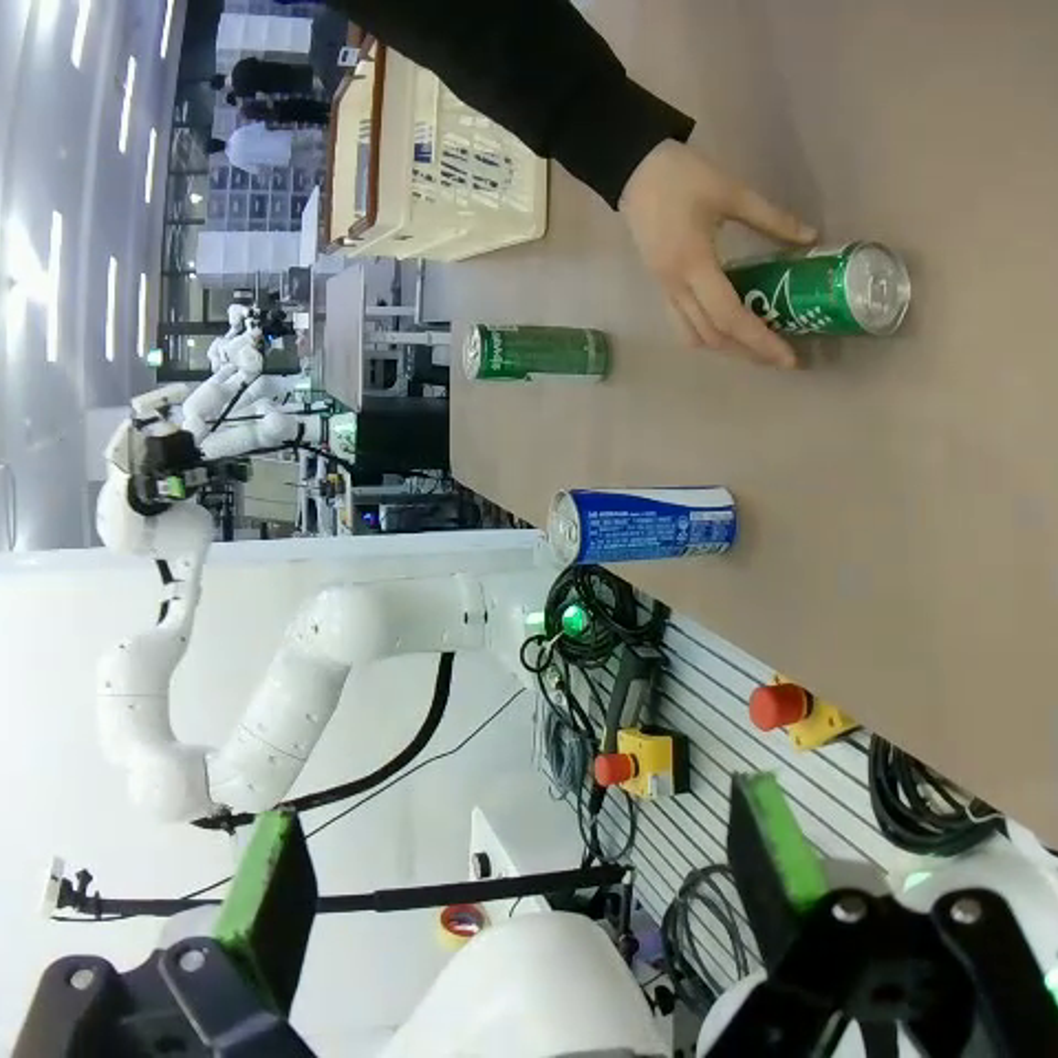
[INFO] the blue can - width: 0.051 meters
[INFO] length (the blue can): 0.139 meters
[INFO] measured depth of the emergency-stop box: 0.602 meters
